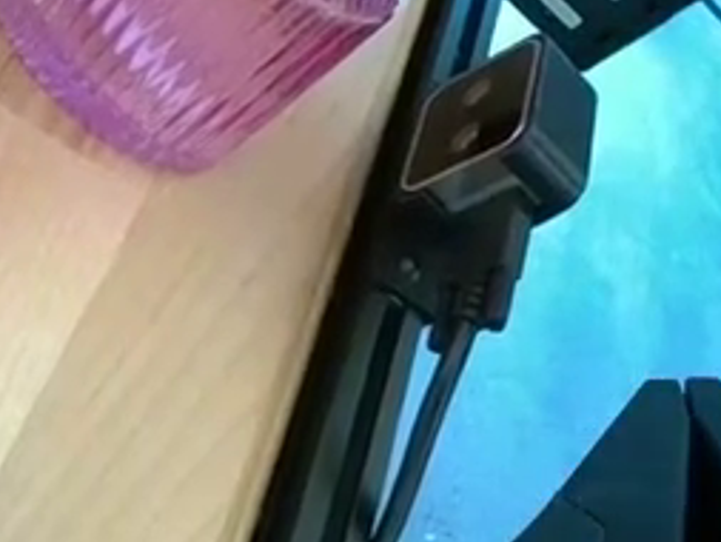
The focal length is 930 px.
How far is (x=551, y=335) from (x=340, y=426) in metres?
1.46

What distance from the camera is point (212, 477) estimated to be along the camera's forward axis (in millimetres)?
208

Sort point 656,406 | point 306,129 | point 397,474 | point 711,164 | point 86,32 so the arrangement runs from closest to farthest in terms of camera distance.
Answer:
point 656,406, point 86,32, point 397,474, point 306,129, point 711,164

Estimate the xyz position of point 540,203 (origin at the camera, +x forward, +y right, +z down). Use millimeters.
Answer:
(242, 48, -18)

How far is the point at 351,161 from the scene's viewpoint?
270 mm

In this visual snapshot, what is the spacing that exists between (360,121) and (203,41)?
0.297 feet

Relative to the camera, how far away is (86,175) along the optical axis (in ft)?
0.71

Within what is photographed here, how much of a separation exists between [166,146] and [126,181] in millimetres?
12

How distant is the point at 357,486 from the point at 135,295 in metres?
0.07

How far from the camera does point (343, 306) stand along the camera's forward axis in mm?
247

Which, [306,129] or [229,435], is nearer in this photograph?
[229,435]

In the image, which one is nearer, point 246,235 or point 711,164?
point 246,235

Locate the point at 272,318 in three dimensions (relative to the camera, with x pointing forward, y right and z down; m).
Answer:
(0.233, -0.019, 0.011)

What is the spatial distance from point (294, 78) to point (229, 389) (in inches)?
2.78

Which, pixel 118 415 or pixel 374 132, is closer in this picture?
pixel 118 415

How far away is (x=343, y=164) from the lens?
10.51 inches

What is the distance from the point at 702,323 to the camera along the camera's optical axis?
6.583 feet

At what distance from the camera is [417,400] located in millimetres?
244

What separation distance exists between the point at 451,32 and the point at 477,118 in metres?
0.08

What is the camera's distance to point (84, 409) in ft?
0.65

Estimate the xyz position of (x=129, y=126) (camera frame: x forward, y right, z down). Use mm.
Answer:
(215, -47, -31)

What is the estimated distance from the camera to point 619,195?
1.98 metres

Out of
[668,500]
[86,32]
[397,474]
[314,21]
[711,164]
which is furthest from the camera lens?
[711,164]
